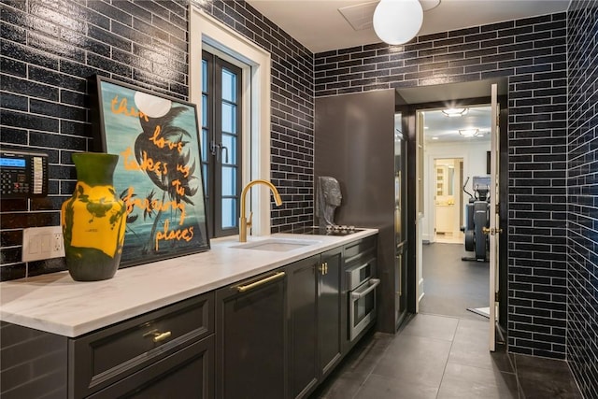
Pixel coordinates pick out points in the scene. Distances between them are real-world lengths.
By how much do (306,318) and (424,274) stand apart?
13.4 ft

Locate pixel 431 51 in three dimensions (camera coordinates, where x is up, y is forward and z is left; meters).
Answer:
(1.19, 3.16, -1.06)

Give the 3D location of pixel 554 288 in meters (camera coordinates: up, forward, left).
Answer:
(-0.63, 2.81, -1.82)

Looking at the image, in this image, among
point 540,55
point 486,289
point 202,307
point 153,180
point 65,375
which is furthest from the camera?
point 486,289

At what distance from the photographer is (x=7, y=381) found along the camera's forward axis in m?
1.02

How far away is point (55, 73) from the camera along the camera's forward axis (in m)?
1.45

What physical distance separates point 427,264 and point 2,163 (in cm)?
617

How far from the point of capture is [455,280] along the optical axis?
5.28m

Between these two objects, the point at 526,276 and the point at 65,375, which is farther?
the point at 526,276

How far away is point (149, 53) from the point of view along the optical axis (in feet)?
6.12

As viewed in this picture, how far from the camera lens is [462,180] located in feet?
33.8

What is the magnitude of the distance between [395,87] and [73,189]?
2592 millimetres

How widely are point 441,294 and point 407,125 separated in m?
2.03

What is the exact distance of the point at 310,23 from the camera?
2975 millimetres

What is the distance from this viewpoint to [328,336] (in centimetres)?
235

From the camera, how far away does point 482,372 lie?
258 cm

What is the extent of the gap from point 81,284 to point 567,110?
3095mm

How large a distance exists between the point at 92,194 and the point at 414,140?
122 inches

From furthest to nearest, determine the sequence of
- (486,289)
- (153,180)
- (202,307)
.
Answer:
(486,289)
(153,180)
(202,307)

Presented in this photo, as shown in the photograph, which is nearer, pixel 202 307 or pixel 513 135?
pixel 202 307

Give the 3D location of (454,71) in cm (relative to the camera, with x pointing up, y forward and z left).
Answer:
(101, 310, -122)

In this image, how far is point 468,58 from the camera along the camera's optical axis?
10.0 ft

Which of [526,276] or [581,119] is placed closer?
[581,119]
